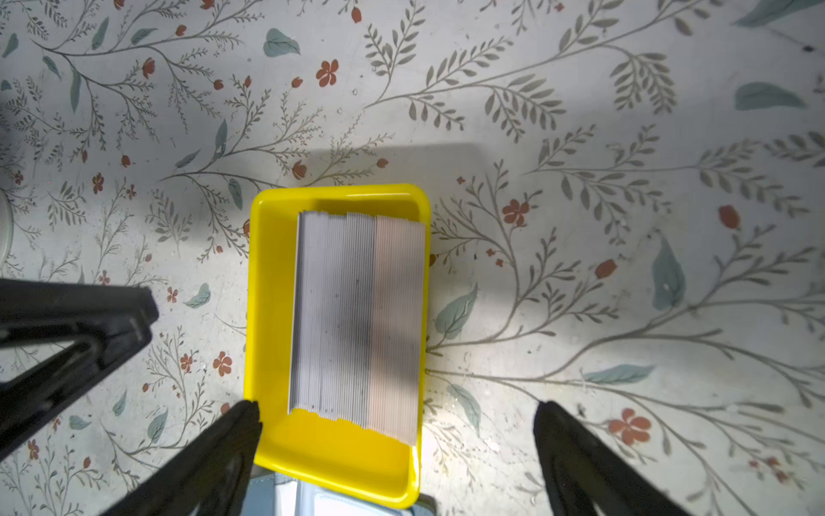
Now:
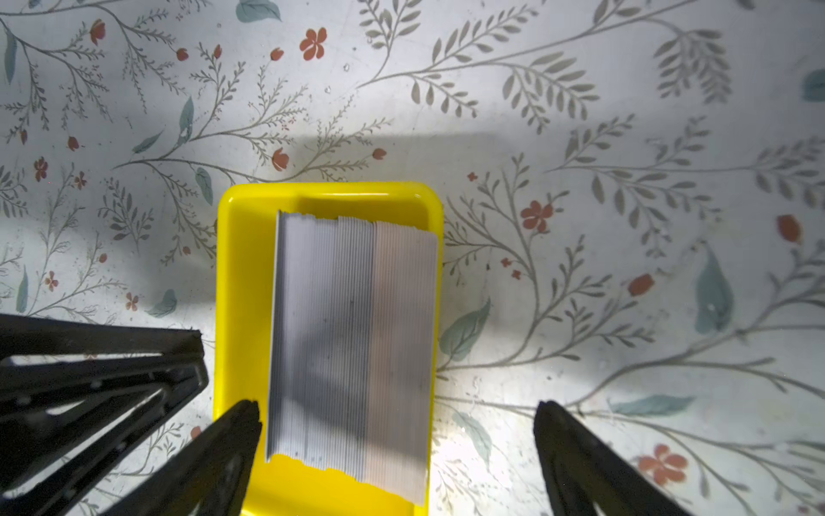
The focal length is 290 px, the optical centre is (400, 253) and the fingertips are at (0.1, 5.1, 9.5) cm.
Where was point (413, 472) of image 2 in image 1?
[407, 418]
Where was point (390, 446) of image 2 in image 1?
[389, 398]
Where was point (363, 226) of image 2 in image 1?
[366, 219]
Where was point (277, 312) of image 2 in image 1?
[297, 293]
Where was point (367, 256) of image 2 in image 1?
[369, 243]
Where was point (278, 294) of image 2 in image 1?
[298, 279]
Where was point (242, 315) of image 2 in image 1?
[269, 301]
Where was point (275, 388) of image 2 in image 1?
[296, 355]
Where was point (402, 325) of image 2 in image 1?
[397, 298]
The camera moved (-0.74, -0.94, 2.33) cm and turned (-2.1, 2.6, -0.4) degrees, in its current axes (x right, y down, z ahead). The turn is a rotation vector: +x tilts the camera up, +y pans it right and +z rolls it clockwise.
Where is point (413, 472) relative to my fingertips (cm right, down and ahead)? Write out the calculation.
Same point in image 1: (407, 418)
Lens distortion: small
With the camera's turn undone = (407, 418) rotated by (2.1, -2.6, 0.4) degrees = (393, 404)
Parallax in y = 404 - 472 = -68 px
Pixels from centre = 404 - 253 = 151 px
Depth = (focal length * move down - pixels from centre * move ahead) / parallax = (290 * (-0.94) - 151 * 2.33) / (-68) = (-272.6 - 351.83) / (-68) = -624.43 / (-68) = 9.2 cm
Right of the camera: about 0.4 cm
Down from the camera: about 6.5 cm
From the fingertips = (right, down, depth) - fingertips = (0.4, 6.5, 9.2) - (0.1, 5.1, 9.5) = (0.3, 1.4, -0.3) cm
Between the fingers? maybe
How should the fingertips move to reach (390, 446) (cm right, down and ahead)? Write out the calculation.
Same point in image 1: (389, 398)
Lens distortion: small
With the camera's turn undone = (389, 398) rotated by (2.1, -2.6, 0.4) degrees = (375, 385)
Parallax in y = 385 - 446 = -61 px
Pixels from centre = 385 - 253 = 132 px
Depth = (focal length * move down - pixels from centre * move ahead) / parallax = (290 * (-0.94) - 132 * 2.33) / (-61) = (-272.6 - 307.56) / (-61) = -580.16 / (-61) = 9.5 cm
Right of the camera: about -0.3 cm
Down from the camera: about 5.9 cm
From the fingertips = (right, down, depth) - fingertips = (-0.3, 5.9, 9.5) - (0.1, 5.1, 9.5) = (-0.4, 0.8, 0.0) cm
Between the fingers? yes
